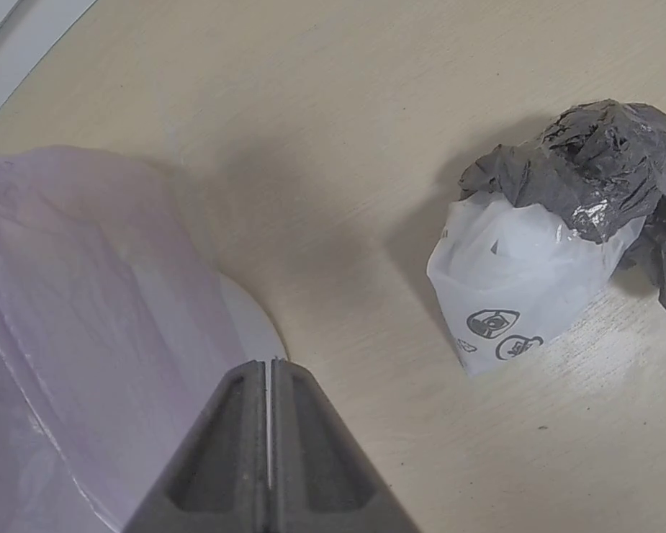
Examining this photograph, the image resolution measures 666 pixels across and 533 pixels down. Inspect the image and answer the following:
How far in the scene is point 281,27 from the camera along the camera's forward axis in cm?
26.1

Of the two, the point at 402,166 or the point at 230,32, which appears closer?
the point at 402,166

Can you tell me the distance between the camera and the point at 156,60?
0.985 feet

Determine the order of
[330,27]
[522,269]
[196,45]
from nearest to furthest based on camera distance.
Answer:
[522,269]
[330,27]
[196,45]

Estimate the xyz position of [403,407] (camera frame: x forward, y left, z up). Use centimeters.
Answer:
(24.5, -4.7, -9.1)

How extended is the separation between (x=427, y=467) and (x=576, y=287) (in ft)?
0.49

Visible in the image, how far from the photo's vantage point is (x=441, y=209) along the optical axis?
235 millimetres

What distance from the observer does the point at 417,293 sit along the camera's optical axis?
9.51 inches

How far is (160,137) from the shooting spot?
300 mm

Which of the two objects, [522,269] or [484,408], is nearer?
[522,269]

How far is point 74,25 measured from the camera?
342 millimetres

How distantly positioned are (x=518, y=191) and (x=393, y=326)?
12.1 cm

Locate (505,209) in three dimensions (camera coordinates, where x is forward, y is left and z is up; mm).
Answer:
(158, -76, 22)

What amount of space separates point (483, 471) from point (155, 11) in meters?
0.49

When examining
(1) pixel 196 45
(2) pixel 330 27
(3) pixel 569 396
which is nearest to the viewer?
(3) pixel 569 396

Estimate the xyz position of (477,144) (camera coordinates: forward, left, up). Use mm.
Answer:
(226, -94, 73)

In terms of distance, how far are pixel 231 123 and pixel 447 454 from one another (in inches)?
11.19

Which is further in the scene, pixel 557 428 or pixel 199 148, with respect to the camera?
pixel 199 148

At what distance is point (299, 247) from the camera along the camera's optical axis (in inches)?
10.41

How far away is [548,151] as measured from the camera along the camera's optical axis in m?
0.15

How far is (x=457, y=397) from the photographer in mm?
235

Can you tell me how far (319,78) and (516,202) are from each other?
17.3 centimetres

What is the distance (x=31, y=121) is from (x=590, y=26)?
1.982 ft
